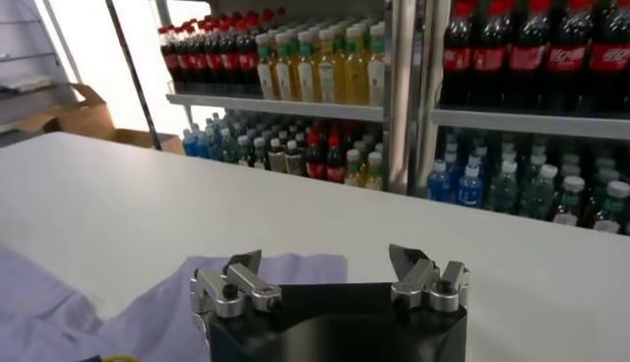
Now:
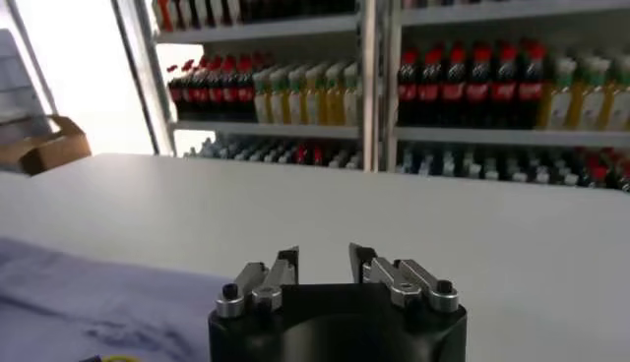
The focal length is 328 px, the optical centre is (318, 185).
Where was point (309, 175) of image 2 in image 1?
[283, 193]
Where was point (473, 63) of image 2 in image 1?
[566, 14]
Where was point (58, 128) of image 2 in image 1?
[82, 97]
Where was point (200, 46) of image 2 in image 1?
[206, 3]
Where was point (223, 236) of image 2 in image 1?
[84, 324]
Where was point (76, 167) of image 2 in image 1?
[1, 156]
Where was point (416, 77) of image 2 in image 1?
[472, 38]
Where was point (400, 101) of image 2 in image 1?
[445, 73]
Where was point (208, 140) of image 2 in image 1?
[215, 115]
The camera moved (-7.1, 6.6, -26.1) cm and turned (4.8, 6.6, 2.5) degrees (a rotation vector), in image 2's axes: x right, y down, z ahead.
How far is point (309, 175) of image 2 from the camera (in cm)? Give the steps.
Match in image 1: (283, 193)
Lens distortion: small
Without the rotation = (283, 193) rotated by (-4.8, -6.6, -2.5) degrees = (245, 223)
Shift in x = 245 − 309 = -64 px
Pixels from centre = 245 − 318 = -73 px
Depth = (focal length × move right − pixels from centre × move ahead) / shift = (328 × (-7.1) − (-73) × (-26.1)) / (-64) = (-2328.8 − 1905.3) / (-64) = -4234.1 / (-64) = 66.2 cm
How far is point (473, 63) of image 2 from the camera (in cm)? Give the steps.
Match in image 1: (566, 14)
Lens distortion: small
Without the rotation = (566, 14) rotated by (-4.8, -6.6, -2.5) degrees = (497, 50)
Shift in x = 497 − 473 = 24 px
Pixels from centre = 497 − 318 = 179 px
Depth = (focal length × move right − pixels from centre × move ahead) / shift = (328 × (-7.1) − 179 × (-26.1)) / 24 = (-2328.8 − (-4671.9)) / 24 = 2343.1 / 24 = 97.6 cm
